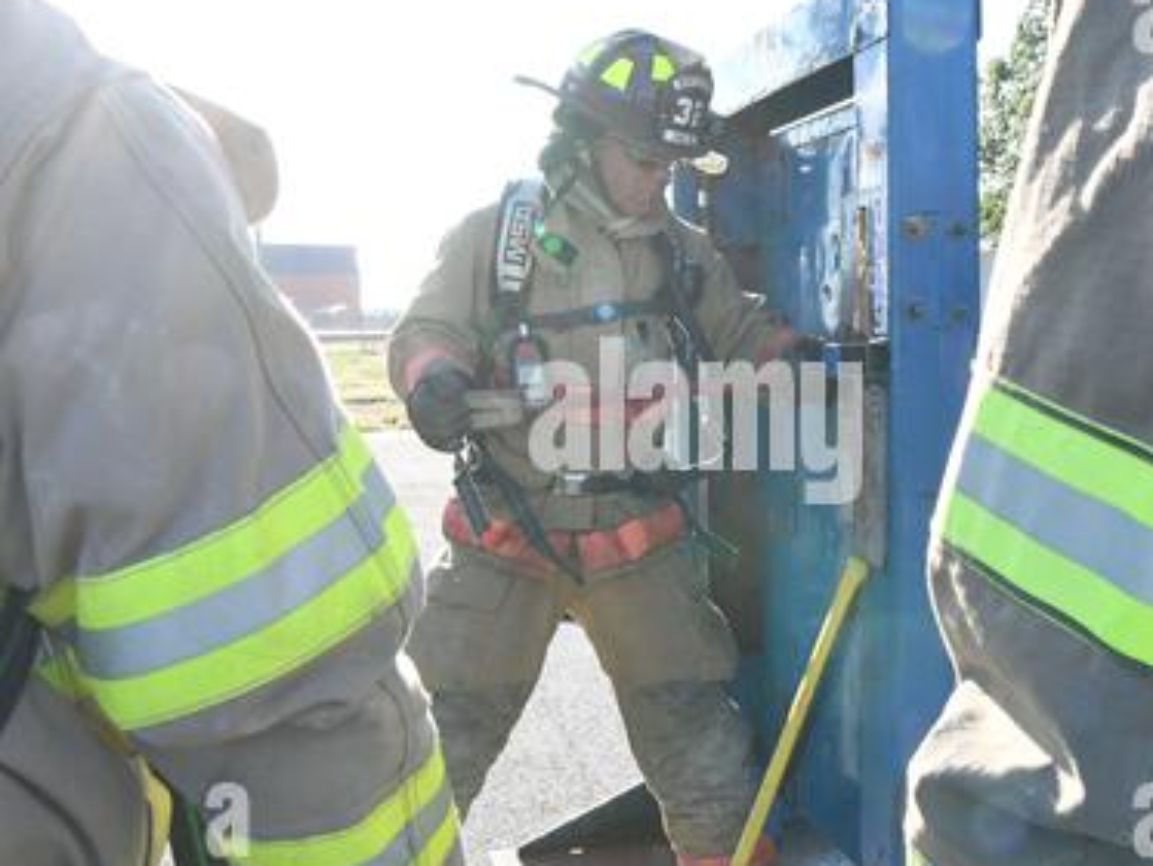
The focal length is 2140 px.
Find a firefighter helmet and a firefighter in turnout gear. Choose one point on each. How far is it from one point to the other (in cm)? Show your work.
Firefighter helmet: at (641, 94), depth ≈ 404.7 cm
Firefighter in turnout gear: at (588, 521), depth ≈ 414.0 cm
Difference in the image plane ≈ 81.5 cm
Depth difference = 414.0 − 404.7 = 9.3 cm
Straight-line distance = √(difference in the image plane² + depth difference²) = √(81.5² + 9.3²) = 82.0 cm
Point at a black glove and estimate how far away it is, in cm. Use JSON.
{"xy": [440, 406], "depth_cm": 402.9}
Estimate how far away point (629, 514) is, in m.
4.158
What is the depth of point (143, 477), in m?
2.282
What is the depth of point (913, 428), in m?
3.432
